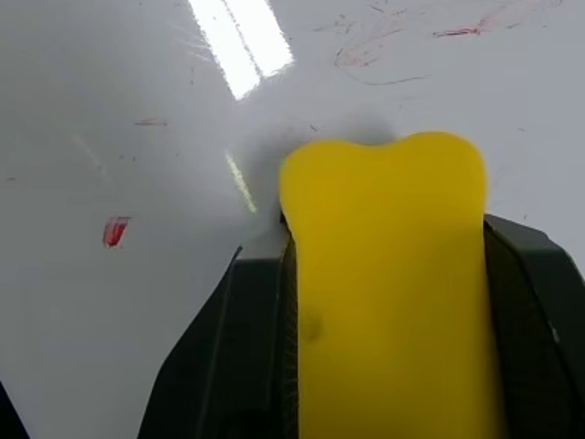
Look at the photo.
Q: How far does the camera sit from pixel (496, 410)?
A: 8.0 cm
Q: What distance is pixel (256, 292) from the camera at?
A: 7.7 cm
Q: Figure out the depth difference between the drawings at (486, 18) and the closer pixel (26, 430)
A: 2.5 cm
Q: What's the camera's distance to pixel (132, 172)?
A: 10.6 cm
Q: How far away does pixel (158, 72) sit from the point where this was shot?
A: 10.8 cm
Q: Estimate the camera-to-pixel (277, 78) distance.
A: 11.2 cm
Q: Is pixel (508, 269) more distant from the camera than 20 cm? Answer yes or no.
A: no
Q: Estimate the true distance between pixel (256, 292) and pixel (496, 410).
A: 3.6 cm
